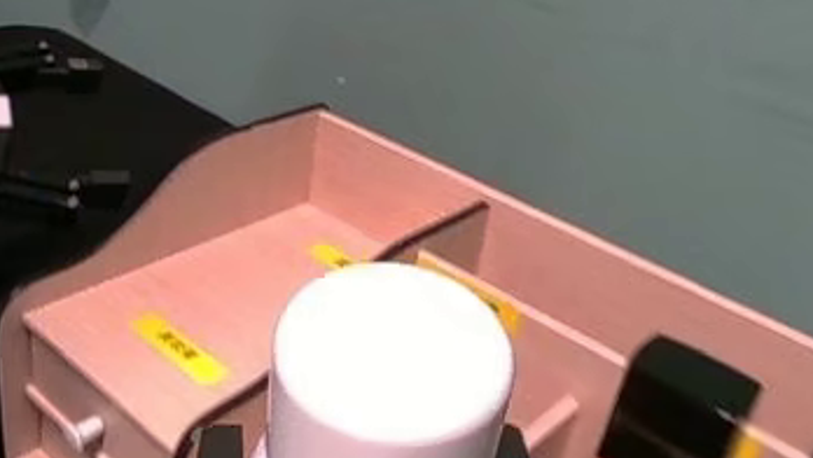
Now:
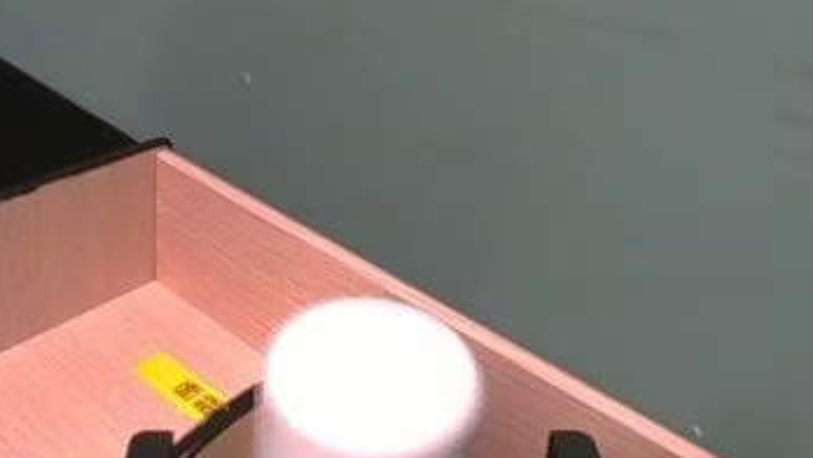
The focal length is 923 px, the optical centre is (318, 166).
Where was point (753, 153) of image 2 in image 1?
[716, 130]
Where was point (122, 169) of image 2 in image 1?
[297, 122]
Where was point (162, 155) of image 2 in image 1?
[322, 114]
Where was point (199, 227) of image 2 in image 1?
[347, 162]
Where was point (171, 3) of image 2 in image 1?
[279, 20]
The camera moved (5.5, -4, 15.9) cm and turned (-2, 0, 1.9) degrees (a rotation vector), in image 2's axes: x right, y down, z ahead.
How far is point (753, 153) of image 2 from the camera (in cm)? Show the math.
Match in image 1: (716, 130)
Lens distortion: small
Corrected for the turn = (716, 130) rotated by (2, 0, -1.9) degrees = (715, 84)
Parallax in y = 84 - 153 = -69 px
Pixels from centre = 84 - 166 = -82 px
Depth = (focal length * move down - pixels from centre * move ahead) / parallax = (923 * (-4) - (-82) * 15.9) / (-69) = (-3692 - (-1303.8)) / (-69) = -2388.2 / (-69) = 34.6 cm
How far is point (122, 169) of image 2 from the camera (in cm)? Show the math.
Match in image 1: (297, 122)
Lens distortion: small
Corrected for the turn = (297, 122) rotated by (2, 0, -1.9) degrees = (295, 90)
Parallax in x = 295 - 122 = 173 px
Pixels from centre = 295 - 318 = -23 px
Depth = (focal length * move right - pixels from centre * move ahead) / parallax = (923 * 5.5 - (-23) * 15.9) / 173 = (5076.5 - (-365.7)) / 173 = 5442.2 / 173 = 31.5 cm
